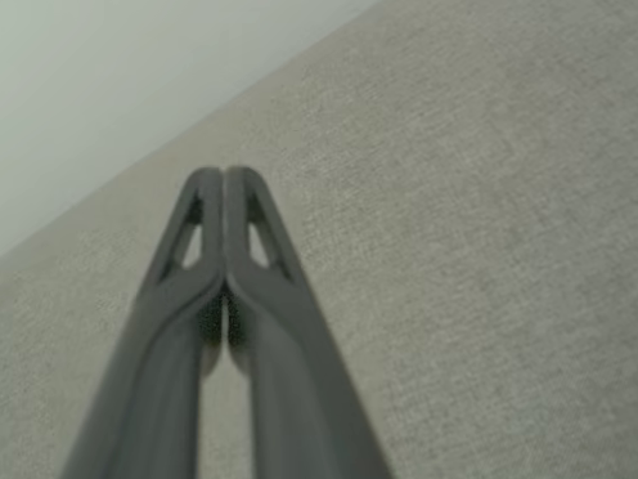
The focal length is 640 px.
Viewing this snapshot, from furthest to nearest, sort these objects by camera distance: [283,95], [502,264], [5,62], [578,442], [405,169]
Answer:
[5,62] > [283,95] > [405,169] > [502,264] > [578,442]

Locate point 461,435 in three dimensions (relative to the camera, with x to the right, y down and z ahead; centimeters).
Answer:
(4.2, 5.9, 21.2)

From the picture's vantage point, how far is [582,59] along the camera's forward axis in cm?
28.1

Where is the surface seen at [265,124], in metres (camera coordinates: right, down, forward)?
(-0.034, -0.076, 0.408)

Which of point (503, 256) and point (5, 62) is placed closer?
point (503, 256)

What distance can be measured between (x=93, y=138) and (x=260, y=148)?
381 mm

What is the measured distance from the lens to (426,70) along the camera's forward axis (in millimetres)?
339

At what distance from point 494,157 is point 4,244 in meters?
0.705

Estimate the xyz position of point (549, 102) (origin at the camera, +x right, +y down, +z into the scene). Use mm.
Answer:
(95, -58, 275)

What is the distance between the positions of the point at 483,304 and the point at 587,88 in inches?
4.11

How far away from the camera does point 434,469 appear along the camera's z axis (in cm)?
21.1

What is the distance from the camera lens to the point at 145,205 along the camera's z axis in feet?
1.419

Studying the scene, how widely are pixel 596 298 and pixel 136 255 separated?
26.3 cm

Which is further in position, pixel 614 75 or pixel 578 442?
pixel 614 75

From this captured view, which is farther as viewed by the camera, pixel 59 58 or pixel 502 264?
pixel 59 58

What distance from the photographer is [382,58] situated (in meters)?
0.378

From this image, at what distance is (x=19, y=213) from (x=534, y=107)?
2.184ft

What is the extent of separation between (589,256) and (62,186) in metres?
0.648

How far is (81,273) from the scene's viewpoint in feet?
1.380

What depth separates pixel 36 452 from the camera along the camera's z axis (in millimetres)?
317

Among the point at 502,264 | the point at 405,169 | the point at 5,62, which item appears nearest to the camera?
the point at 502,264

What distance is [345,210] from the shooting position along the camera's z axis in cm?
29.9

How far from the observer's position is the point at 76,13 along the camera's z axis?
0.595 meters
